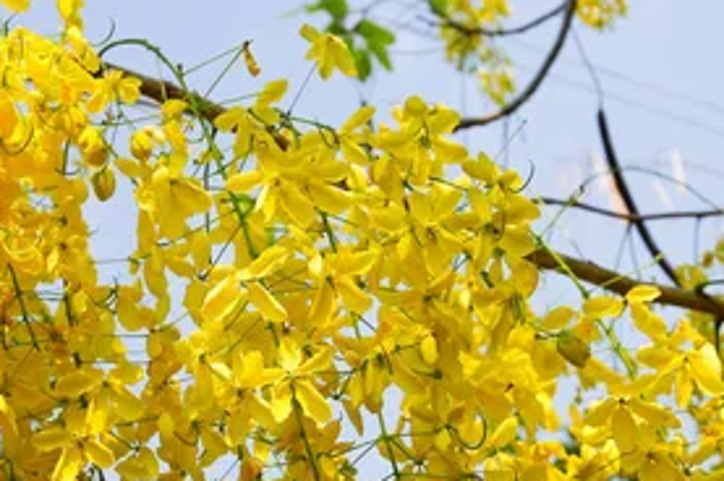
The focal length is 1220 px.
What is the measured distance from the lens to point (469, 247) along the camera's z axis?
0.70m

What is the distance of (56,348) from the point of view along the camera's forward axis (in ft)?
2.36

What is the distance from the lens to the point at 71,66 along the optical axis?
0.73 m

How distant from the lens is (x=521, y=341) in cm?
70

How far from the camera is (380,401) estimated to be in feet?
2.27

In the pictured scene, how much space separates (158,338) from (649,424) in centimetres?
30

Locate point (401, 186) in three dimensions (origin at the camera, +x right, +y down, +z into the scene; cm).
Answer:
(2, -3, 70)

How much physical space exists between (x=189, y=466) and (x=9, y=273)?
0.15 m

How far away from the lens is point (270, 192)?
684mm

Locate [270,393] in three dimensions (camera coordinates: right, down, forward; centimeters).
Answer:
(-5, 8, 66)

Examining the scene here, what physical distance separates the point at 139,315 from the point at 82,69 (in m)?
0.16

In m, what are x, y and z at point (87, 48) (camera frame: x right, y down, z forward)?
(-0.17, -0.12, 0.75)

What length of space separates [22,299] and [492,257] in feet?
0.89

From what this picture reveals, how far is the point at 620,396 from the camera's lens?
749mm

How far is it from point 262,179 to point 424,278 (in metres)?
0.11

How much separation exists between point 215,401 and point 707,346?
33cm

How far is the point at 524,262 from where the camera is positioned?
72cm

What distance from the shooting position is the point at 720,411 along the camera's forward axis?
83 cm
